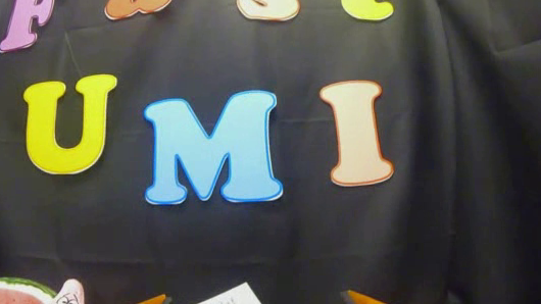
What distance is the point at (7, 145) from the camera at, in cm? 84.9
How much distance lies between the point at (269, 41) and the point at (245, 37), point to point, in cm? 7.3
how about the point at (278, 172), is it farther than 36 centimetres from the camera Yes
